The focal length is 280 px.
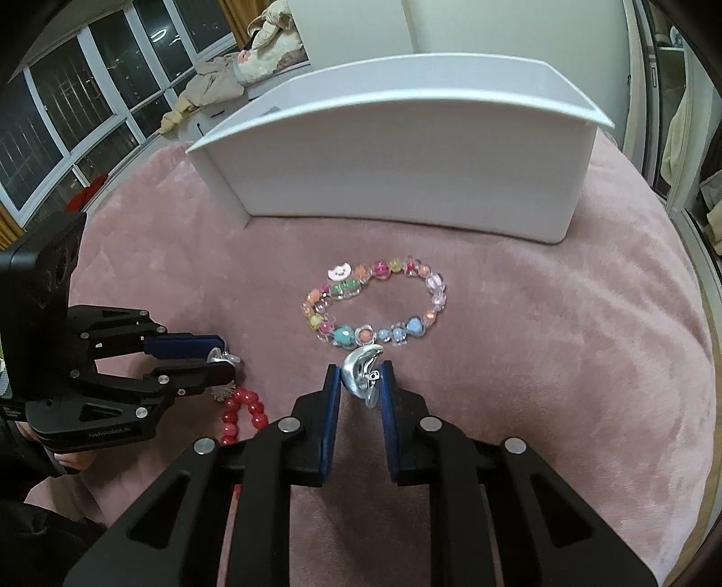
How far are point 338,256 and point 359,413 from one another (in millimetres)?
109

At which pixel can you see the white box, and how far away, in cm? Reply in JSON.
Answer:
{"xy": [406, 158], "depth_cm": 14.5}

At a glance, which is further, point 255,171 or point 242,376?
point 255,171

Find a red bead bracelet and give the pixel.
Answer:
(242,418)

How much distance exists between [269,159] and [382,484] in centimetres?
21.8

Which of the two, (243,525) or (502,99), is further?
(502,99)

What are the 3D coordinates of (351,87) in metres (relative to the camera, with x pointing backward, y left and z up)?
(-0.242, 0.009, 0.237)

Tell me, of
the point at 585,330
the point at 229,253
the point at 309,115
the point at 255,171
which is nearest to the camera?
the point at 585,330

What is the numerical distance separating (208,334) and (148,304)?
122mm

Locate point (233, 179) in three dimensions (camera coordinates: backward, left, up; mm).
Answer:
(-213, 112, 108)

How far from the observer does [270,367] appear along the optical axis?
0.163m

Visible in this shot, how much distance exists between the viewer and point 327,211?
21.6 centimetres

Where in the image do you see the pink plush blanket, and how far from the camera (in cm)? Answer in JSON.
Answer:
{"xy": [564, 361], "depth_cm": 10.6}

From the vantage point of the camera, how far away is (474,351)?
0.430 ft

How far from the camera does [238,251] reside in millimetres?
236

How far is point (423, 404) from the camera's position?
0.295ft

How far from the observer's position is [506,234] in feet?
0.539

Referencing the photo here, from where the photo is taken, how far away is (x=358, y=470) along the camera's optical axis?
4.58 inches

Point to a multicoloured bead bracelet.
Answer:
(375, 309)

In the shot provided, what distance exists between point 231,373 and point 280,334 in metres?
0.042

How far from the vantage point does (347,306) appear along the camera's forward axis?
0.170 metres
